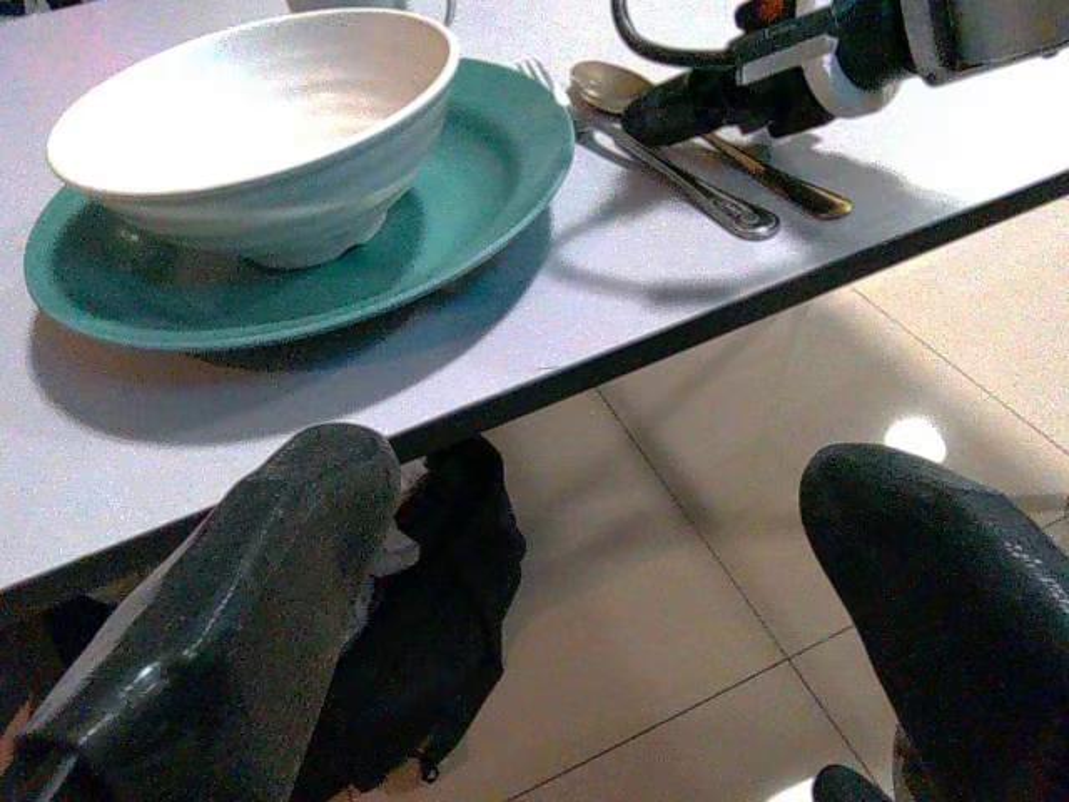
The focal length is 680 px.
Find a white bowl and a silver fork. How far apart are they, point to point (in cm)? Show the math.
White bowl: pixel (264, 141), depth: about 29.7 cm
Silver fork: pixel (747, 221), depth: about 26.0 cm
Offset in the image plane: about 20.7 cm
Depth offset = 29.7 - 26.0 = 3.7 cm
Distance = sqrt(offset in the image plane^2 + depth offset^2) = sqrt(20.7^2 + 3.7^2) = 21.0 cm
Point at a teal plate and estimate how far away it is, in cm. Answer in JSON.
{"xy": [117, 284], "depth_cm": 25.4}
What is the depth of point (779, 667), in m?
0.827
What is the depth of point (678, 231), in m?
0.262
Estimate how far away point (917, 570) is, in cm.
7.5
